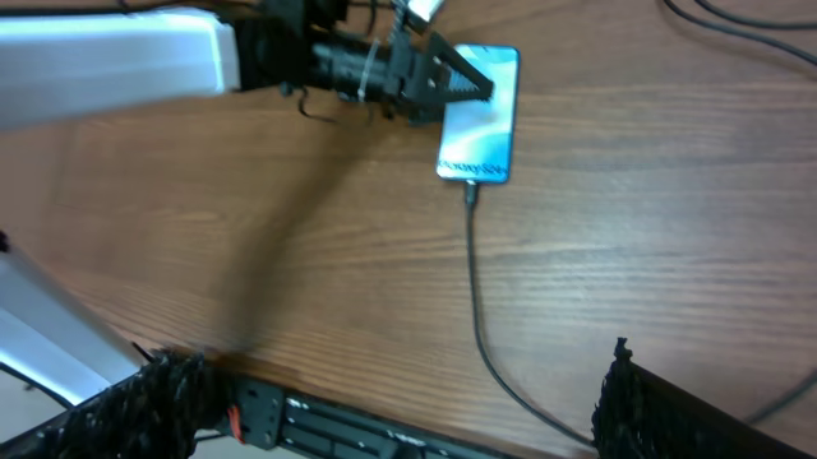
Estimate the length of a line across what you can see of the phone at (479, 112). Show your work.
Physical size ≈ 7.7 cm
Opposite edges: (446, 109), (515, 117)
Apparent size = sqrt((515 - 446)^2 + (117 - 109)^2) = 69 px
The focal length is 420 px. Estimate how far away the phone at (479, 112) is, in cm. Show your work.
Depth = focal length * physical size / apparent size = 420 * 7.7 / 69 = 46.9 cm
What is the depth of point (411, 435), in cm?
41.4
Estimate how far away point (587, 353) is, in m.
0.38
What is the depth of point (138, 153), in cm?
72.2
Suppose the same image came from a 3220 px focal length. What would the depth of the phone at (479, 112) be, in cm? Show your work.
Depth = focal length * physical size / apparent size = 3220 * 7.7 / 69 = 359.3 cm
